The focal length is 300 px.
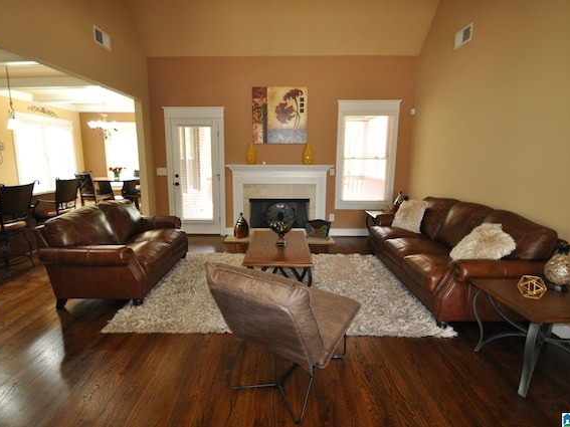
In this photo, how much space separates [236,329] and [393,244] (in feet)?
7.82

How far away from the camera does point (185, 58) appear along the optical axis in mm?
5084

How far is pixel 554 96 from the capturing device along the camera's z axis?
8.71 feet

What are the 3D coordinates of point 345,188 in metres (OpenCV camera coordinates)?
(1.10, -0.46, 5.56)

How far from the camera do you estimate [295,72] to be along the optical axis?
203 inches

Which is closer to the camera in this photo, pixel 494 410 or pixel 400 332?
pixel 494 410

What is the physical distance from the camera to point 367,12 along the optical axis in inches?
179

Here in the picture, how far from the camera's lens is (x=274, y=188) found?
5.44 metres

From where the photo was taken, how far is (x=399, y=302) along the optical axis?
3004 mm

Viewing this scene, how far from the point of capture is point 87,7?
11.3ft

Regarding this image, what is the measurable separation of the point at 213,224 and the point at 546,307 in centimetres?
476

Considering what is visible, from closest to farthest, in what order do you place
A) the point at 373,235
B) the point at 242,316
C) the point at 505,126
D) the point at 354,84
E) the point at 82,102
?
the point at 242,316
the point at 505,126
the point at 373,235
the point at 354,84
the point at 82,102

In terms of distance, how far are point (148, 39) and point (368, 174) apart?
4350 mm

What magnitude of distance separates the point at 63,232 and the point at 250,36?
396 centimetres

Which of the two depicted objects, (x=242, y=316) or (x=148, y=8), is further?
(x=148, y=8)

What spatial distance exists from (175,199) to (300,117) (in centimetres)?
271

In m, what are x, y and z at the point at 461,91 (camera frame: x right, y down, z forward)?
(2.29, -1.58, 3.98)

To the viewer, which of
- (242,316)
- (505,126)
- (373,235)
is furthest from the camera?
(373,235)

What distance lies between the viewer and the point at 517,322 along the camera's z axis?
259 centimetres

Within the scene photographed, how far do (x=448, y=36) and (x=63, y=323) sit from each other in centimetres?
570

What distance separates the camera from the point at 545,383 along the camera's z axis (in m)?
2.00

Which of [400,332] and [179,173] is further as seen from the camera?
[179,173]

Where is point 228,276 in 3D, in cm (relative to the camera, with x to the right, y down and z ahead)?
(-30, 33, 156)
